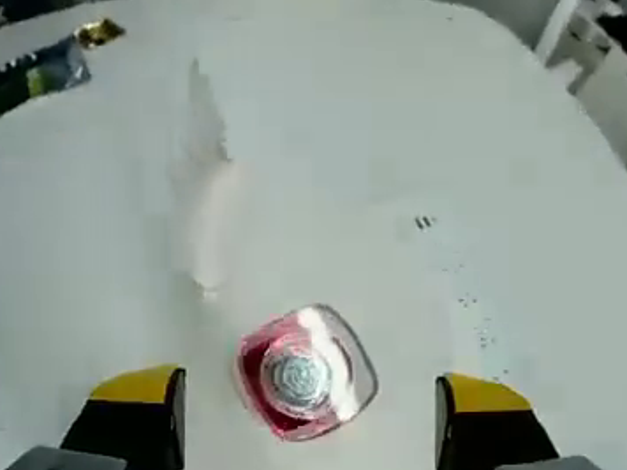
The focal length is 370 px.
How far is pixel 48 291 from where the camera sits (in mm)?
236

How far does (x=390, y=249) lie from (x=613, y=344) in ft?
1.13

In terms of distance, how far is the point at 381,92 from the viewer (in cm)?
44.1

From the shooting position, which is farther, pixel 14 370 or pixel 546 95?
pixel 546 95

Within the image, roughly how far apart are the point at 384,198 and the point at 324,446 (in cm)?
23.2

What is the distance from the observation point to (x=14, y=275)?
231 mm

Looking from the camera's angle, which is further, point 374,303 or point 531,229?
point 531,229

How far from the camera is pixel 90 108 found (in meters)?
0.32

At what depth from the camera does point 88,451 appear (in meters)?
0.06

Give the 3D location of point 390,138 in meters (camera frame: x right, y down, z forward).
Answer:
(0.086, -0.108, 0.403)

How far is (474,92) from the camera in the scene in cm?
50.8

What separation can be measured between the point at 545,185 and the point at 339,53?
0.34m

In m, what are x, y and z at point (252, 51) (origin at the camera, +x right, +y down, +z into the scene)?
(-0.076, -0.228, 0.423)

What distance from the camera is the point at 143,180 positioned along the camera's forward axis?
0.30 metres

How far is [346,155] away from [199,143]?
247 mm

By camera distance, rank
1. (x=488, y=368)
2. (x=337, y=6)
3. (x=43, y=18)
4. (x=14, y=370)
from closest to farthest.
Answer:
(x=14, y=370) < (x=488, y=368) < (x=43, y=18) < (x=337, y=6)

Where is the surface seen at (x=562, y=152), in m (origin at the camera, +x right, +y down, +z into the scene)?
(0.412, -0.128, 0.506)

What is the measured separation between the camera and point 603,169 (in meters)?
0.53

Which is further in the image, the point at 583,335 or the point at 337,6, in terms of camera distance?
the point at 337,6

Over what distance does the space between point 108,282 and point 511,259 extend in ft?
1.27

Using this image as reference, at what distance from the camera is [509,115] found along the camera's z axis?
0.51 meters

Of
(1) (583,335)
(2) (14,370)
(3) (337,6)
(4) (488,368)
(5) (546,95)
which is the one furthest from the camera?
(5) (546,95)

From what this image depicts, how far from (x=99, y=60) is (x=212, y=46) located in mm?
144
